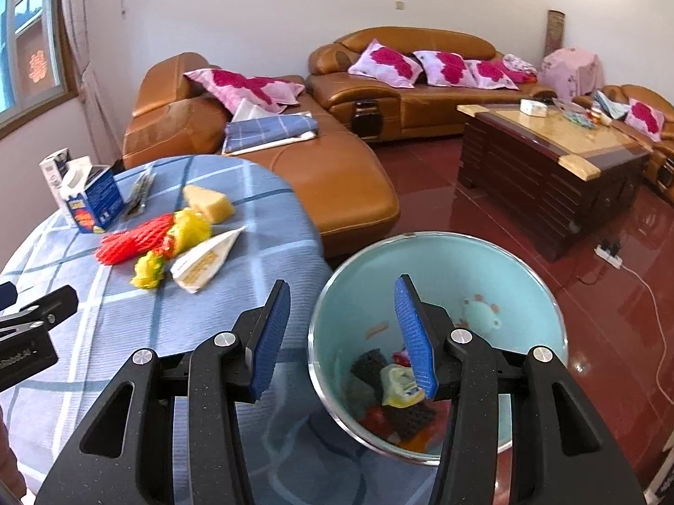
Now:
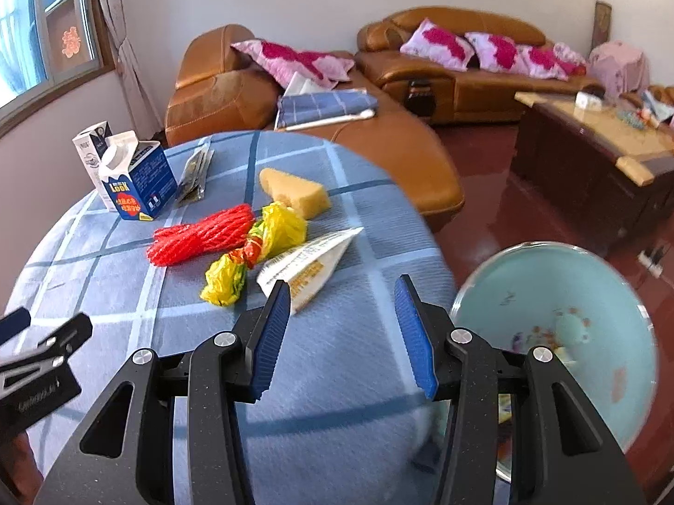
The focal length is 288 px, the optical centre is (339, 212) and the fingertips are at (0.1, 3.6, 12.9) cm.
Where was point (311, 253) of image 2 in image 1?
[207, 246]
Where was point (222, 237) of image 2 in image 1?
[150, 239]
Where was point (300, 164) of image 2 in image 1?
[220, 180]
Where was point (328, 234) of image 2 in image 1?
[225, 232]
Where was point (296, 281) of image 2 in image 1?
[197, 268]
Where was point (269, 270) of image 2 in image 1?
[179, 261]
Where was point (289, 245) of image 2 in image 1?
[197, 241]
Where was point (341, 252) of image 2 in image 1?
[230, 244]
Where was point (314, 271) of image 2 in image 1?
[211, 260]
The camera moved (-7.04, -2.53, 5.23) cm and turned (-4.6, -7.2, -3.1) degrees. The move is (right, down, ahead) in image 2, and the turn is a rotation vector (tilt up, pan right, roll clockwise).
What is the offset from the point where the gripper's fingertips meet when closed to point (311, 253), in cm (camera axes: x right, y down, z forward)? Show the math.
Match in image 1: (207, 246)
Lens distortion: too large to triangulate
Depth by eye ≈ 20.6 cm
Right of the camera = (x - centre x) · depth / focal length = (311 - 339) · 20.6 / 288 = -2.0 cm
Down from the camera = (y - centre y) · depth / focal length = (253 - 212) · 20.6 / 288 = 2.9 cm
From the fingertips = (right, down, depth) - fingertips = (-2.0, 2.9, 20.6) - (0.1, 3.6, 12.9) = (-2.1, -0.7, 7.7) cm
Would closing now pinch that exact spot? no
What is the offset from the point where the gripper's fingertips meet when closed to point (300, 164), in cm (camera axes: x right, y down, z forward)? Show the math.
Match in image 1: (220, 180)
Lens distortion: too large to triangulate
Depth by eye ≈ 34.9 cm
Right of the camera ≈ -4.8 cm
Down from the camera ≈ -6.0 cm
From the fingertips = (right, down, depth) - fingertips = (-4.8, -6.0, 34.9) - (0.1, 3.6, 12.9) = (-4.9, -9.6, 22.0) cm
Would closing now pinch that exact spot? no
